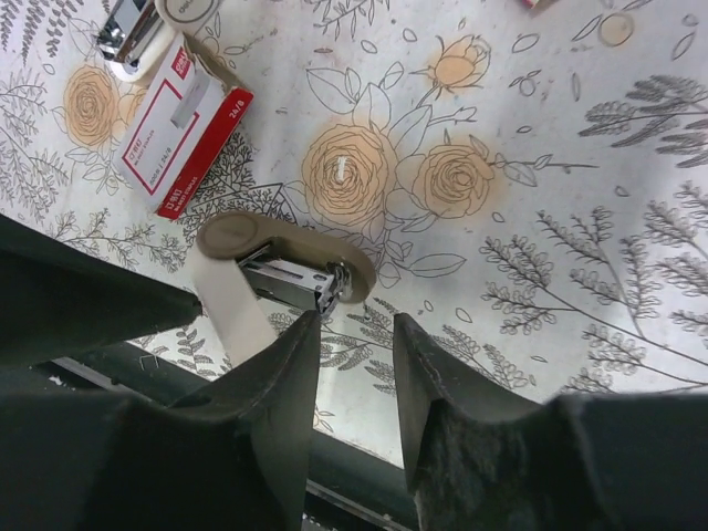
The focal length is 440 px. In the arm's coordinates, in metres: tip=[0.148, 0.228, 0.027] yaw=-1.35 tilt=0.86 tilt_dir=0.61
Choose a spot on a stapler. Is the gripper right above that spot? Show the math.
Stapler: pixel (134, 39)
Going straight down, the gripper lands at: (378, 313)
Gap right in the image ~ -0.102 m
Gap up in the image ~ 0.113 m
Image right, in the arm's axes = (cos(yaw), sin(yaw)) = (cos(-1.35), sin(-1.35)) = (0.219, -0.976)
Image up, in the arm's axes = (-sin(yaw), cos(yaw)) = (0.976, 0.219)
Move = gap right * image right + gap up * image up = -0.102 * (0.219, -0.976) + 0.113 * (0.976, 0.219) = (0.088, 0.124) m
Target = tip + move = (0.148, 0.228) + (0.088, 0.124) = (0.236, 0.352) m
Length of the move = sqrt(0.088**2 + 0.124**2) = 0.152 m
Lined up (within 0.02 m)? 0.152 >= 0.02, so no
